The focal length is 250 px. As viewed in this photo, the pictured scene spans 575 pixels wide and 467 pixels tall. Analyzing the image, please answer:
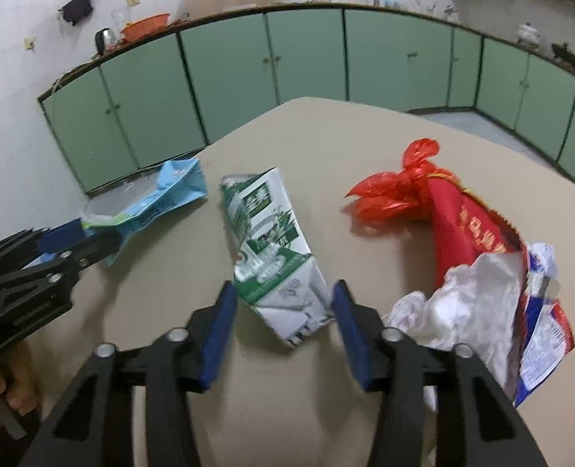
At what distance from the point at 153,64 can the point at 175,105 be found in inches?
10.63

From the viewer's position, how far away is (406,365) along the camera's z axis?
0.062 meters

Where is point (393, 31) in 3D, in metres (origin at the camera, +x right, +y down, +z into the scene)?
(0.641, -1.206, 1.054)

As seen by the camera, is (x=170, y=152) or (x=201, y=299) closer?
(x=201, y=299)

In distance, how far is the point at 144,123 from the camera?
1.110 meters

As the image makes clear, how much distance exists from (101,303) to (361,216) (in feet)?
0.711

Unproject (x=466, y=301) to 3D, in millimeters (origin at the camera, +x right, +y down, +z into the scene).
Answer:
(73, 28, 82)

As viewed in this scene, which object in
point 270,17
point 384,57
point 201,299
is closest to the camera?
point 201,299

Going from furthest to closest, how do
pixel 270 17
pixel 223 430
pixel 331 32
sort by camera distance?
pixel 331 32 > pixel 270 17 > pixel 223 430

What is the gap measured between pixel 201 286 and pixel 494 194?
282 millimetres

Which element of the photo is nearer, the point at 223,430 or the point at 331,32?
the point at 223,430

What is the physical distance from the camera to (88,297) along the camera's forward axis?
0.535 feet

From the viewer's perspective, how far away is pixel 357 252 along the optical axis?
0.171m

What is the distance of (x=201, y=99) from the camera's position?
1140 mm

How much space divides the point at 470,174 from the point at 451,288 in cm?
20.3

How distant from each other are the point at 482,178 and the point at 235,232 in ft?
0.851

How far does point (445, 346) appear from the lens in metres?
0.080

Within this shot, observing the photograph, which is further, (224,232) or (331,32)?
(331,32)

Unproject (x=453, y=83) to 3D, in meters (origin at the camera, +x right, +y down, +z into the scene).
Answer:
(1.293, -1.148, 1.383)

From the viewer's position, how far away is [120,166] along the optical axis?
1.226m

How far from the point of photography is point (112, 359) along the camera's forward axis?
2.31 inches

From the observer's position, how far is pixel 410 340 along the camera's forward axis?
73 mm

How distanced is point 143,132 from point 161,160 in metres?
0.210
